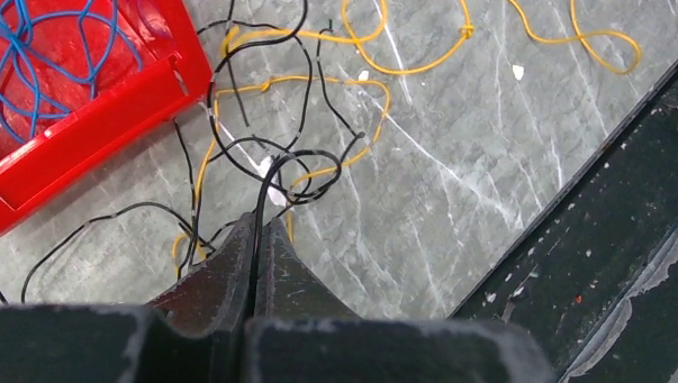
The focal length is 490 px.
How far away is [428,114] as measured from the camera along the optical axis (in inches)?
11.65

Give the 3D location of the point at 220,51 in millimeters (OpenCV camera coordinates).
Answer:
(-65, -78, 259)

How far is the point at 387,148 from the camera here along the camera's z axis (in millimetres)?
284

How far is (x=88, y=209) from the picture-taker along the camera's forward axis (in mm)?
227

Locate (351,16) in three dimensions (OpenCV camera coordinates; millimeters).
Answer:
(7, -105, 288)

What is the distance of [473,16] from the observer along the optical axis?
31.6 centimetres

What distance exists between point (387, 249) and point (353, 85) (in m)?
0.096

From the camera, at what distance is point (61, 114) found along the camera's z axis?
8.70 inches

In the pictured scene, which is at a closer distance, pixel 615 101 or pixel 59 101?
pixel 59 101

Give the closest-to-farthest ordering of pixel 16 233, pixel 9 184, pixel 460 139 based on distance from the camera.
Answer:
1. pixel 9 184
2. pixel 16 233
3. pixel 460 139

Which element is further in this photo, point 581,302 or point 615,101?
point 615,101

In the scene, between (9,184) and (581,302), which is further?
(581,302)

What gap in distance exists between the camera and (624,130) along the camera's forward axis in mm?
342

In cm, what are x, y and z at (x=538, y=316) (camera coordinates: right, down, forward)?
(11.5, 7.2, 30.0)

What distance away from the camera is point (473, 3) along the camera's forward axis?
31.8cm

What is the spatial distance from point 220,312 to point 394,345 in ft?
0.158

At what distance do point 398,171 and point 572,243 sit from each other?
0.395ft

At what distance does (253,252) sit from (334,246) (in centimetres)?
15.9

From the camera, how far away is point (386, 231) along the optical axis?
0.277 metres

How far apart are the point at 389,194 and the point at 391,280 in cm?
4.7

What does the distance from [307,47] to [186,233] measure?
0.125 meters

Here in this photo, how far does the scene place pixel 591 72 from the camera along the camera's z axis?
0.341 metres

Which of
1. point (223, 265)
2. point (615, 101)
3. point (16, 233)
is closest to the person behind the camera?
point (223, 265)
